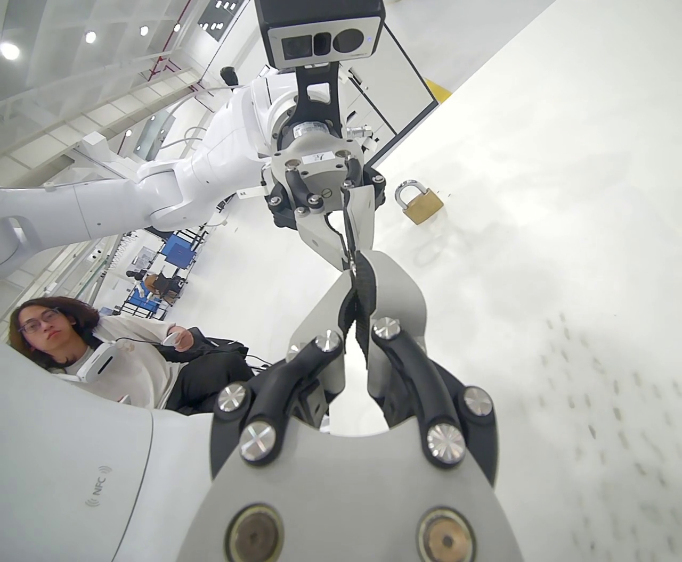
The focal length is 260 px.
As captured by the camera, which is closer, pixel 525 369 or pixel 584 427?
pixel 584 427

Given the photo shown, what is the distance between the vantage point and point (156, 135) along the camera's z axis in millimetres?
5053

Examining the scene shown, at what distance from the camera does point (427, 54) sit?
2.473m

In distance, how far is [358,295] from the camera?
0.110 metres

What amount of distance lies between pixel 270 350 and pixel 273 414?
238.6cm

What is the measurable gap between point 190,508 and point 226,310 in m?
3.447

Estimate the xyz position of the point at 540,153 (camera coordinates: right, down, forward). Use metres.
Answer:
(0.208, -0.123, 0.261)

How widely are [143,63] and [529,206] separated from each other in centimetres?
715.5

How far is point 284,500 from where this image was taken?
0.048 meters

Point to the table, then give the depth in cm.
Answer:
(558,158), 24.2 cm

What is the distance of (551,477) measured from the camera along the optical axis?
0.467 ft

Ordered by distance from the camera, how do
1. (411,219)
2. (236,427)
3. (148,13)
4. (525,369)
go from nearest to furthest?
(236,427), (525,369), (411,219), (148,13)

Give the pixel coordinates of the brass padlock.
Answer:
(418,203)

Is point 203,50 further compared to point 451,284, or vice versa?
point 203,50

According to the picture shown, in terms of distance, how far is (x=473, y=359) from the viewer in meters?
0.215

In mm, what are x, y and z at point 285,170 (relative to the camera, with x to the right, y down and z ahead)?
(-44, -74, 190)

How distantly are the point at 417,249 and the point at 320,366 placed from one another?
281mm

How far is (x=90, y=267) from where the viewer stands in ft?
14.106

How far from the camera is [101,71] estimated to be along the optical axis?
12.616 feet
